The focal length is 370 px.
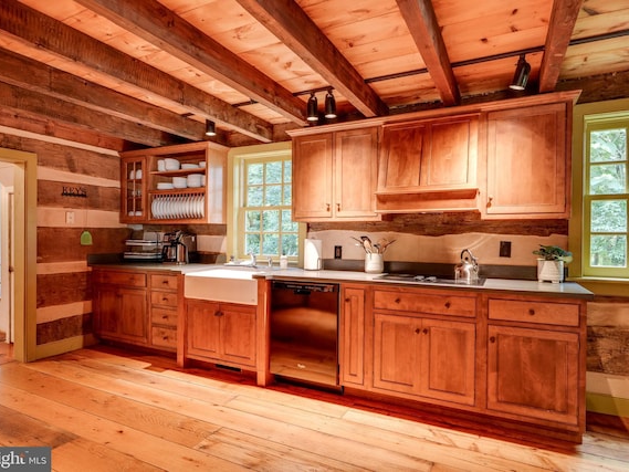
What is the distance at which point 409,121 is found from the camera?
9.66 ft

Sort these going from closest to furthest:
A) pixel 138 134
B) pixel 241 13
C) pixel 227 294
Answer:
1. pixel 241 13
2. pixel 227 294
3. pixel 138 134

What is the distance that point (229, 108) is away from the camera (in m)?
3.39

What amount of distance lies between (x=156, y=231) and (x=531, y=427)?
172 inches

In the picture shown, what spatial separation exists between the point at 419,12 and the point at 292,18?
63cm

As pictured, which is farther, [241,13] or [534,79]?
[534,79]

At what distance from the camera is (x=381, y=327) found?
8.88 ft

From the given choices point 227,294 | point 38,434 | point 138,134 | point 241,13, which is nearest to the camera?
point 241,13

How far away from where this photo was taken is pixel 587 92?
8.76 ft

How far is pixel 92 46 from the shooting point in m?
2.31

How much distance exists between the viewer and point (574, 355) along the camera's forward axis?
7.12ft

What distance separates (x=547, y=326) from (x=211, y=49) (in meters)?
2.68

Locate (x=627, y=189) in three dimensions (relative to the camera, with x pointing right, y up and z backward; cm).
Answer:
(233, 35, -263)

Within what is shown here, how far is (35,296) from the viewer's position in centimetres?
374

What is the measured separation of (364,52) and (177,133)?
86.7 inches

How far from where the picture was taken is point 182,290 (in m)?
3.52

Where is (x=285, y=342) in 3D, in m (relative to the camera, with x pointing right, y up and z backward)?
(-0.23, -0.88, -3.04)

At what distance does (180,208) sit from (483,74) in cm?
327

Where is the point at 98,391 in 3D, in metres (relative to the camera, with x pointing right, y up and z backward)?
(-1.71, -1.24, -2.98)

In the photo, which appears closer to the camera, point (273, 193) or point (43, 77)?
point (43, 77)

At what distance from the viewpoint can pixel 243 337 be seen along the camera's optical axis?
3.19 metres

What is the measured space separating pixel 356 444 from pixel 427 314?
96 cm

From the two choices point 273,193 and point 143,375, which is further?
point 273,193
